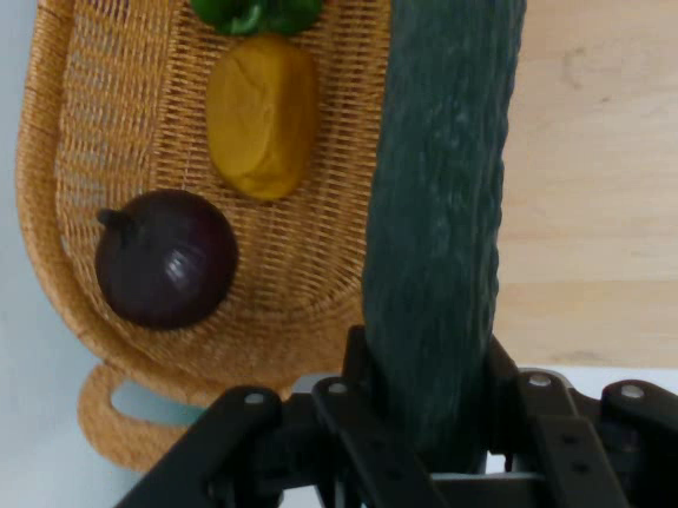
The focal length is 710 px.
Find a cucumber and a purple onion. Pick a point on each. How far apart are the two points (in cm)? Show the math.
Cucumber: at (442, 212), depth ≈ 15.3 cm
Purple onion: at (165, 259), depth ≈ 37.8 cm
Gap in the image plane ≈ 10.2 cm
Depth gap = 37.8 - 15.3 = 22.5 cm
Straight-line distance = sqrt(gap in the image plane^2 + depth gap^2) = sqrt(10.2^2 + 22.5^2) = 24.7 cm
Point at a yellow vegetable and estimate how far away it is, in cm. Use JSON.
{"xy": [264, 117], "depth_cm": 37.7}
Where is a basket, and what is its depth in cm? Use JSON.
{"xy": [87, 142], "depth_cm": 43.9}
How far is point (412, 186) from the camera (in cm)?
15.4
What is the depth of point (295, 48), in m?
0.391
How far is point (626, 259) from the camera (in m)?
0.370
